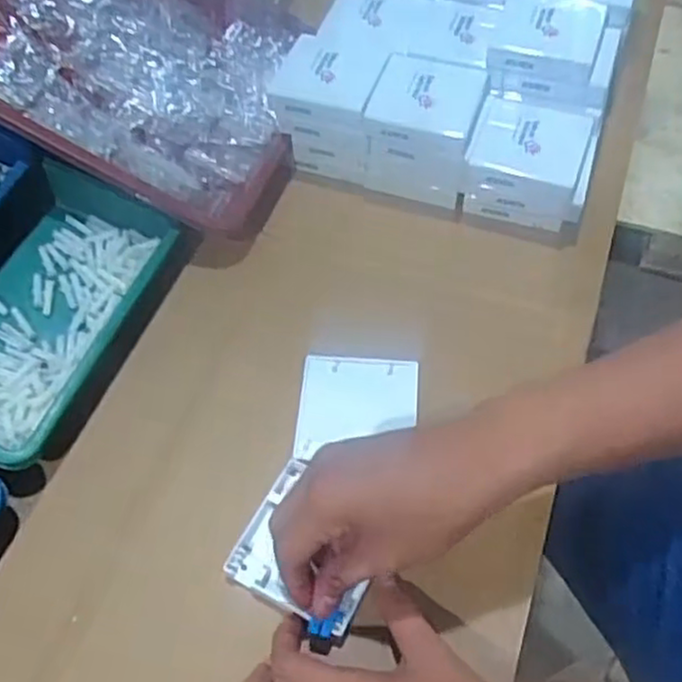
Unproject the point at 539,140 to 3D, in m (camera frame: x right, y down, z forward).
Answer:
(0.162, -0.164, 0.572)

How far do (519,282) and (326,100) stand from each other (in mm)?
218

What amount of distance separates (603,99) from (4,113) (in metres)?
0.477

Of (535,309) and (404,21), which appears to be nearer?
(535,309)

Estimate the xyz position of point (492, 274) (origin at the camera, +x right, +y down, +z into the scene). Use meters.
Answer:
(0.126, -0.055, 0.583)

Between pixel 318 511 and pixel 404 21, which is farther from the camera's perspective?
pixel 404 21

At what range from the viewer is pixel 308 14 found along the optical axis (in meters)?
0.810

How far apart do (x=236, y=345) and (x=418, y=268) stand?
0.166 meters

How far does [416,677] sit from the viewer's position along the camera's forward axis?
0.370 metres

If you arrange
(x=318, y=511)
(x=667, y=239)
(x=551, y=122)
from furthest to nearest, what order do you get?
(x=667, y=239), (x=551, y=122), (x=318, y=511)

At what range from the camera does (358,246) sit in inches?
23.53

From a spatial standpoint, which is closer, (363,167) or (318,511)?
(318,511)

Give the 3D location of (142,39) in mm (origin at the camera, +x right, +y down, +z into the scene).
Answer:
(-179, -272, 631)

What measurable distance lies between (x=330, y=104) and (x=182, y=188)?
0.459ft

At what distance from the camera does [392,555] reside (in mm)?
374

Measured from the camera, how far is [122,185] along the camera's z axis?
55.0cm

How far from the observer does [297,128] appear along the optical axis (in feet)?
1.983

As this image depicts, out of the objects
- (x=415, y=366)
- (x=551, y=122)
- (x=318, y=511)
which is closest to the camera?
(x=318, y=511)

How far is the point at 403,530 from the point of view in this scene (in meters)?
0.369

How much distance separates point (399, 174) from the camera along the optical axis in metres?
0.608

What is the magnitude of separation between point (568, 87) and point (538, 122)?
0.040 meters

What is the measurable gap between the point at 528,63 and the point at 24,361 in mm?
466

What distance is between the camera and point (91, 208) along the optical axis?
58.7 cm
